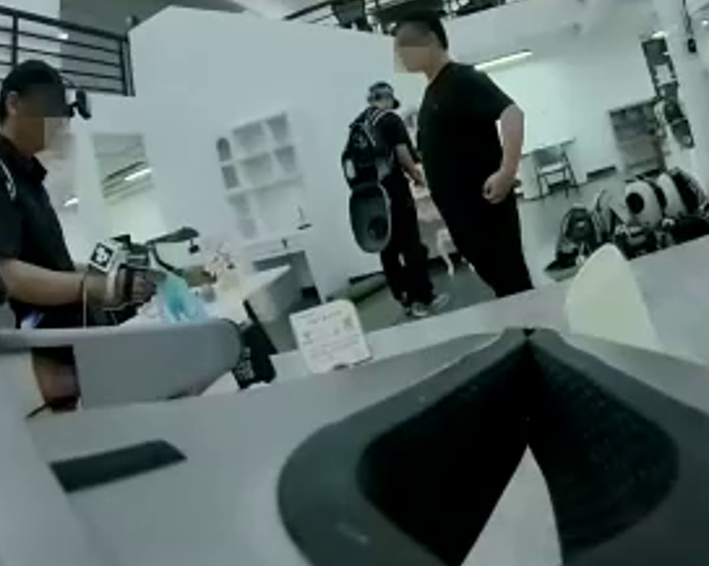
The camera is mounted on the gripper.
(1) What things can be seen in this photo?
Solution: In view are people in dark clothes, a backpack, white tables, a wall shelf, a black railing, a small white card with writing and the dark gripper jaws.
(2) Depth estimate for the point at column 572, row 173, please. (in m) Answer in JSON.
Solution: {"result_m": 4.86}
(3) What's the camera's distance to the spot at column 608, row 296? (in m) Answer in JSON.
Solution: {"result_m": 0.26}
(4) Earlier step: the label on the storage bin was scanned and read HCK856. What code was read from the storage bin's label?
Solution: HCK856
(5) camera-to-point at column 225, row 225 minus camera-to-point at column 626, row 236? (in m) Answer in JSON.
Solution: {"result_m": 2.29}
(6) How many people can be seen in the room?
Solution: There are three people in the room.
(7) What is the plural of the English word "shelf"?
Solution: The plural of "shelf" is "shelves".
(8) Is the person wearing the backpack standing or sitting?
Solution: Standing
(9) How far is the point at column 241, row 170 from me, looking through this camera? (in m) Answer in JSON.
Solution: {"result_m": 4.24}
